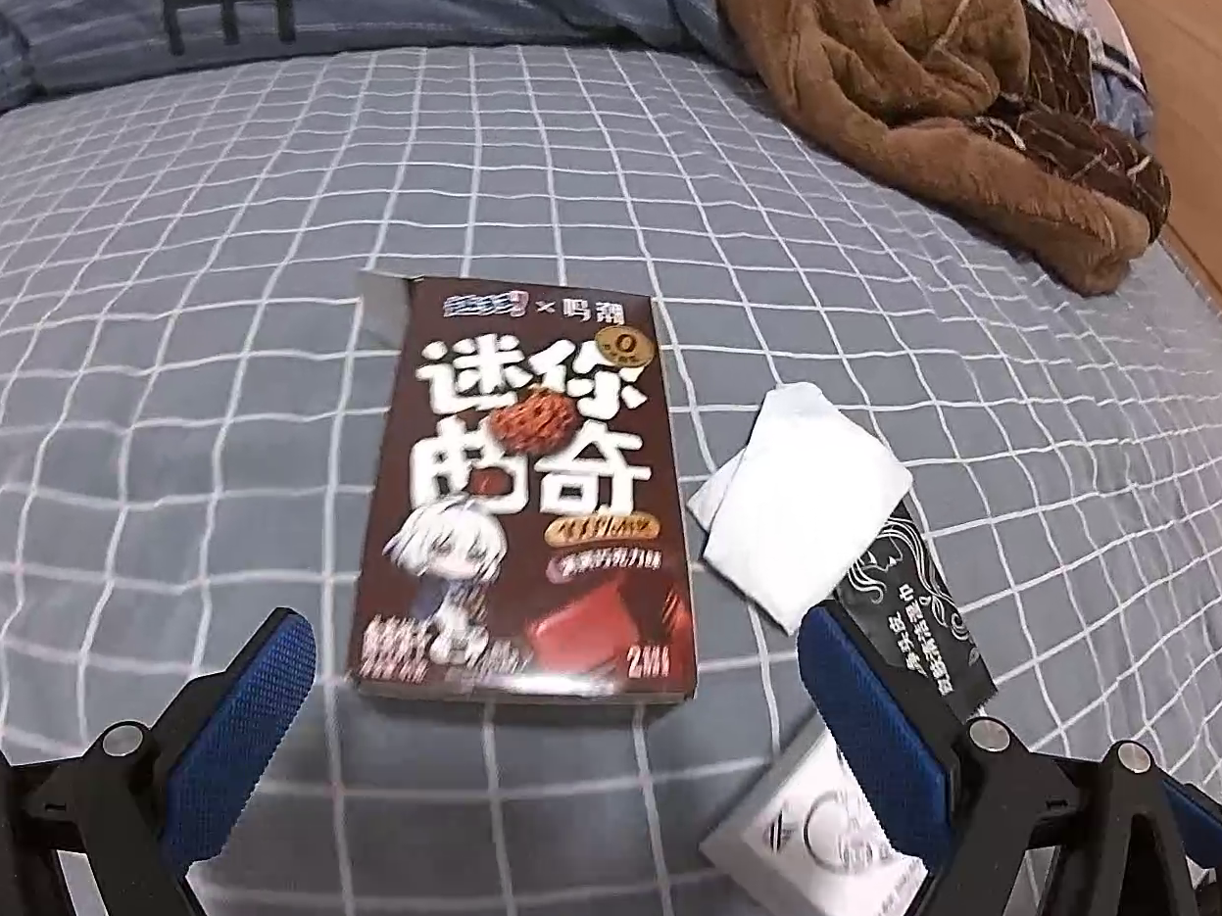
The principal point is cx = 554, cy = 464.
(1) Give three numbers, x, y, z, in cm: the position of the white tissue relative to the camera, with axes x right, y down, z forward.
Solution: (9.6, 1.9, 22.2)
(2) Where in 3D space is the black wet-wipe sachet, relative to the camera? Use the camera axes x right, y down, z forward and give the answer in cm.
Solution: (14.8, 6.4, 20.7)
